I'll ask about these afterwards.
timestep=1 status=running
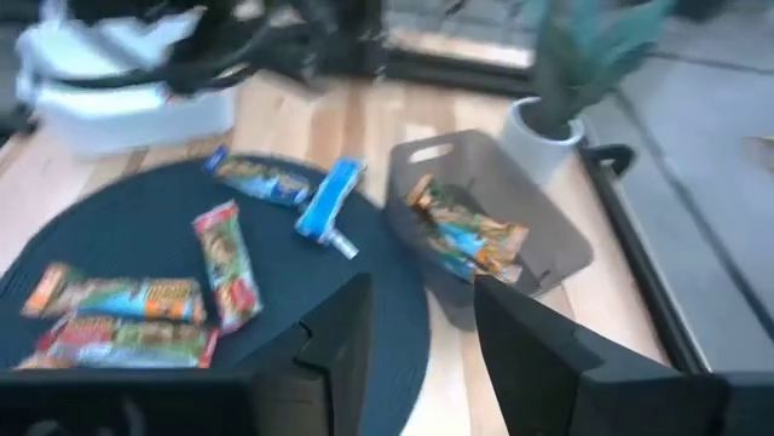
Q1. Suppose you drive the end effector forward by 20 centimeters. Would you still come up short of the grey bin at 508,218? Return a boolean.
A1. true

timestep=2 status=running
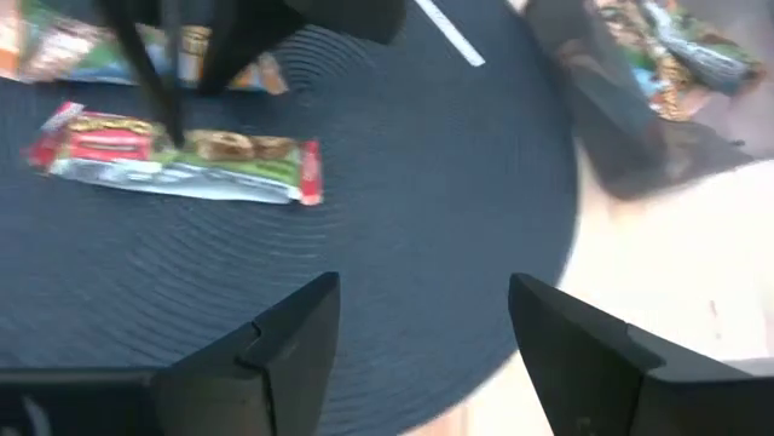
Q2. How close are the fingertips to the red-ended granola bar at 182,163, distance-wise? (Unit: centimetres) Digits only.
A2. 14.5

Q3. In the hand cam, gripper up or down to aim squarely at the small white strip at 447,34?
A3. up

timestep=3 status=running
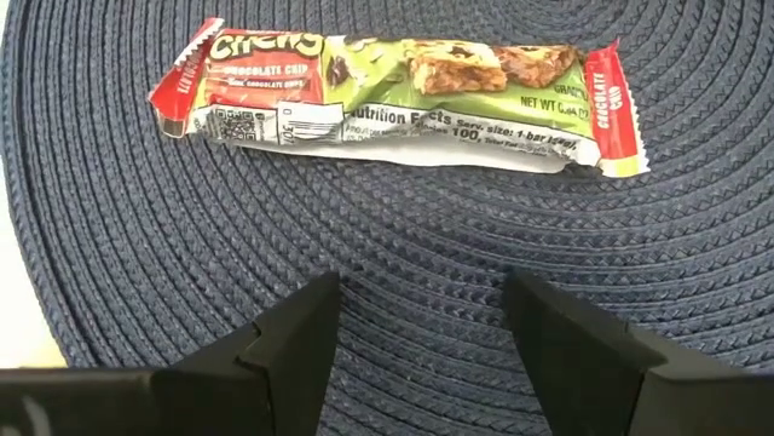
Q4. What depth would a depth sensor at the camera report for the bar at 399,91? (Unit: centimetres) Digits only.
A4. 10.3

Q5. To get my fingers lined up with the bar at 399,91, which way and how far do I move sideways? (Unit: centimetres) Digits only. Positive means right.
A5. -0.7

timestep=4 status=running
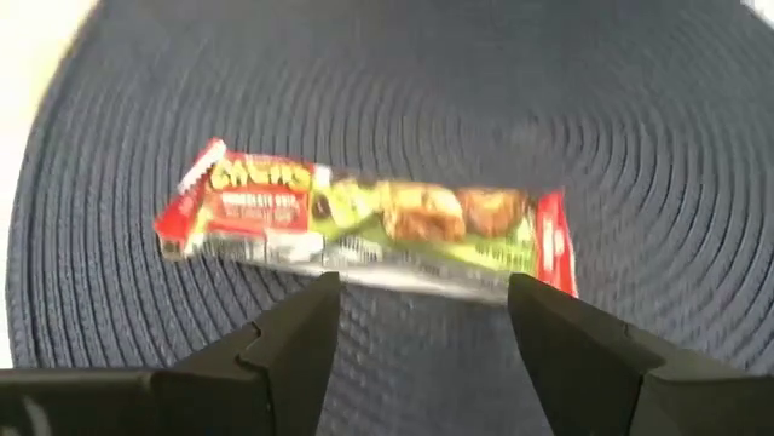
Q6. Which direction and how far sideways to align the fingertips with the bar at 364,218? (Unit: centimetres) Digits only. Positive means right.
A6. -1.8

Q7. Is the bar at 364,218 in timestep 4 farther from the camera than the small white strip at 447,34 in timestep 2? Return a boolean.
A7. false

